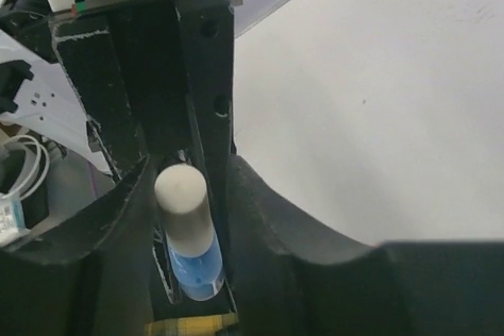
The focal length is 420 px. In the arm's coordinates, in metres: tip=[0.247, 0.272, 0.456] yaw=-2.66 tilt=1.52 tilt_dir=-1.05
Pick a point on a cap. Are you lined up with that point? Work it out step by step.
Cap: at (180, 194)
Where the gripper would land if lowered vertically: (408, 330)
Error right in the picture ≈ 0.008 m (as if seen from straight overhead; perspective puts the point's pixel left of the landing spot)
Error up in the picture ≈ -0.021 m (as if seen from straight overhead; perspective puts the point's pixel above the landing spot)
Picture right, in the arm's axes = (cos(yaw), sin(yaw)) = (cos(-2.66), sin(-2.66)) = (-0.886, -0.463)
Picture up, in the arm's axes = (-sin(yaw), cos(yaw)) = (0.463, -0.886)
Move = error right × picture right + error up × picture up = 0.008 × (-0.886, -0.463) + (-0.021) × (0.463, -0.886) = (-0.017, 0.015) m
Target = tip + move = (0.247, 0.272) + (-0.017, 0.015) = (0.230, 0.287) m
Distance to move = √((-0.017)² + 0.015²) = 0.023 m
Lined up (within 0.02 m)? 0.023 ≥ 0.02, so no
